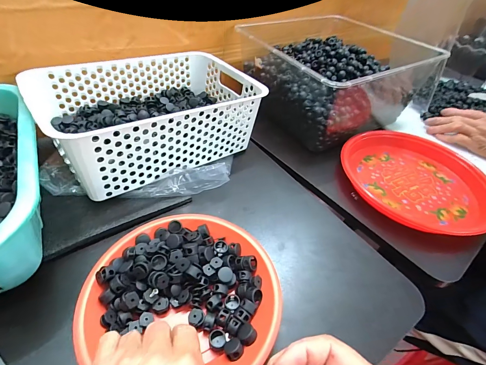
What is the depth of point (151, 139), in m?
0.381
